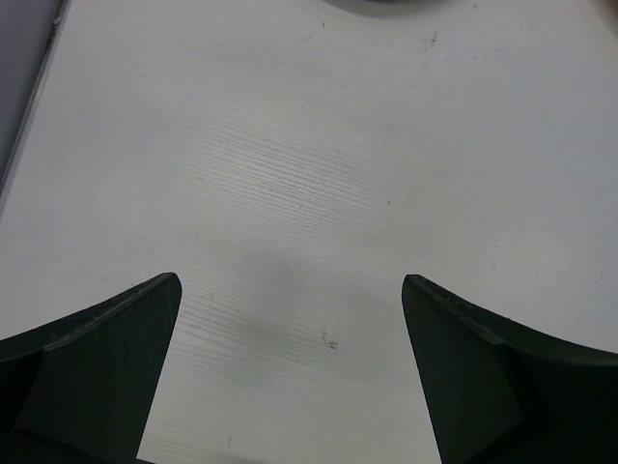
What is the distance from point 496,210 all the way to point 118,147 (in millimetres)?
320

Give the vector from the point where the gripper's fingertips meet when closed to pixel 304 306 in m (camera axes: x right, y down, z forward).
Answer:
(0.005, 0.040, 0.164)

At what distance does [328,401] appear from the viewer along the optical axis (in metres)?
0.317

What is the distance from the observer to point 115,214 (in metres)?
0.299

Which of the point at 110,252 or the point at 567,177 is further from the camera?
the point at 567,177

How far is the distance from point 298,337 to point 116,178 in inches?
7.70

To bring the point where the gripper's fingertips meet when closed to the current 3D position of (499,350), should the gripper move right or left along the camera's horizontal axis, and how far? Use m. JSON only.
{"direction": "right", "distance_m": 0.045}

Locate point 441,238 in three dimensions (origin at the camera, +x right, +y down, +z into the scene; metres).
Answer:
(0.117, 0.000, 0.322)

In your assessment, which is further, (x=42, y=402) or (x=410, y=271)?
(x=410, y=271)

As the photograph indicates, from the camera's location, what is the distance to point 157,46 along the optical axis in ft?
0.978

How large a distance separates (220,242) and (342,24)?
0.675 ft

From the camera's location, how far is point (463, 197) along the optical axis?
12.73 inches

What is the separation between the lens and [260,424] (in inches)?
12.32

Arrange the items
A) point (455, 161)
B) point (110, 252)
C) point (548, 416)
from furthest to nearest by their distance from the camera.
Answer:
point (455, 161) → point (110, 252) → point (548, 416)

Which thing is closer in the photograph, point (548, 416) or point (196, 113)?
point (548, 416)

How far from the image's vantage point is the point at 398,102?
316mm

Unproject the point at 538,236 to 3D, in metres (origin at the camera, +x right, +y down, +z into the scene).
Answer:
(0.206, -0.002, 0.330)

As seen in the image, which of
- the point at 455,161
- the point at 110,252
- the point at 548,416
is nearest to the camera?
the point at 548,416

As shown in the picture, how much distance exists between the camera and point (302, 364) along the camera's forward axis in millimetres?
315

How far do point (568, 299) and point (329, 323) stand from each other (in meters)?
0.217

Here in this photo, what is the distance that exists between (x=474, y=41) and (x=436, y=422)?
32.4 centimetres

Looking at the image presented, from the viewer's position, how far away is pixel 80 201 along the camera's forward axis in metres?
0.296

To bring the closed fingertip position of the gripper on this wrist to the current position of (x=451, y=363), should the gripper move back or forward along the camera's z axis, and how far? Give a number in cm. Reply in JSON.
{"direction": "back", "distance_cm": 4.8}

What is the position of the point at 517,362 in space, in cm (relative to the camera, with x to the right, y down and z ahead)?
(4.0, 2.4, 7.0)

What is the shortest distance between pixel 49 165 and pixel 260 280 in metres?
0.189

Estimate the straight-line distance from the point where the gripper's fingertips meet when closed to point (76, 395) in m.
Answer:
0.083

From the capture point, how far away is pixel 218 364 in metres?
0.309
